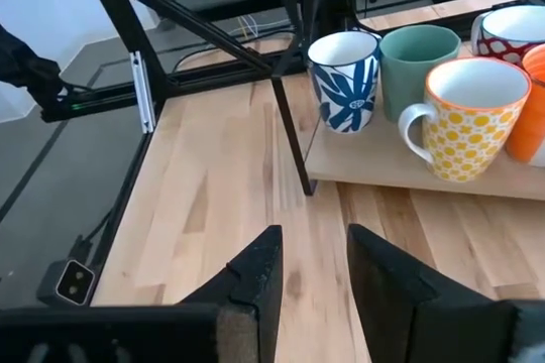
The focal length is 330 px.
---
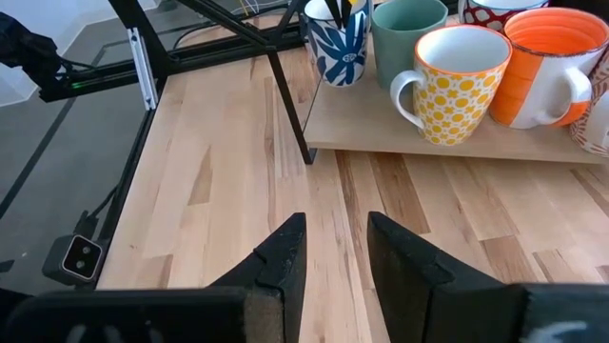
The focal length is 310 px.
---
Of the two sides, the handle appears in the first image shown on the right.
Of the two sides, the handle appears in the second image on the right.
